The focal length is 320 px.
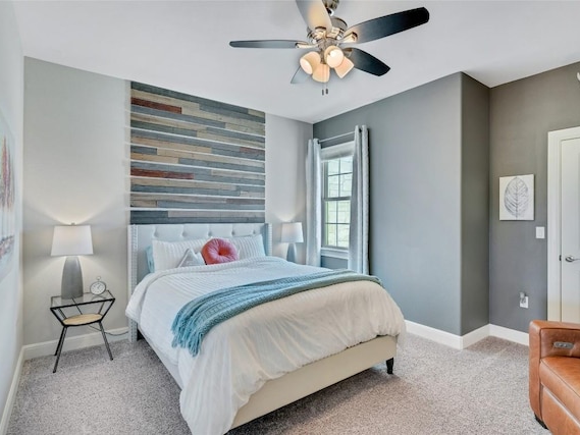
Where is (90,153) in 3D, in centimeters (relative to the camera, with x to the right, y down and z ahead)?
(-202, -65, 332)

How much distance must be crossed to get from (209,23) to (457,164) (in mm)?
2576

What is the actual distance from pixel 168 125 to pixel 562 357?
4.06 metres

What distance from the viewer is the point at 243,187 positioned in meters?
4.34

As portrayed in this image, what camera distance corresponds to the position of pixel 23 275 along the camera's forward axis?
9.84ft

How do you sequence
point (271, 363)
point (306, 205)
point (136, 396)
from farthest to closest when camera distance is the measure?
1. point (306, 205)
2. point (136, 396)
3. point (271, 363)

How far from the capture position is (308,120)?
490 centimetres

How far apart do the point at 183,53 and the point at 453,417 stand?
3.51 metres

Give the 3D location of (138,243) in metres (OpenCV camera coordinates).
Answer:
(-1.61, 0.28, 3.47)

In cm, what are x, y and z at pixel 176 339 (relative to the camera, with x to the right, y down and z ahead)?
(-68, 74, 197)

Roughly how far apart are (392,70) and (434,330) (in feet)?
8.95

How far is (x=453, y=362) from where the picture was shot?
2807mm

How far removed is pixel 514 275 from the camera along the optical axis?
10.7 feet

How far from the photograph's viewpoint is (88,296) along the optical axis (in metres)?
3.15

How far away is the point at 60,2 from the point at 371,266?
3817 millimetres

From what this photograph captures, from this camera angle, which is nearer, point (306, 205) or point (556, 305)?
point (556, 305)

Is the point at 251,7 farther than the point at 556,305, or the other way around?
the point at 556,305

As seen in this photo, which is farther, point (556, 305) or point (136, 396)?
point (556, 305)

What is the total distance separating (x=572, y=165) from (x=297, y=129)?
3.35m

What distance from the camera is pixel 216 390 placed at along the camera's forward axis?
66.5 inches

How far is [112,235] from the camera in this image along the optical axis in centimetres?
343

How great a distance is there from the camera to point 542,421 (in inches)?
73.6

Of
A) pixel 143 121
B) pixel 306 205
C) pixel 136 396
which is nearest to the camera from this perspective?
pixel 136 396
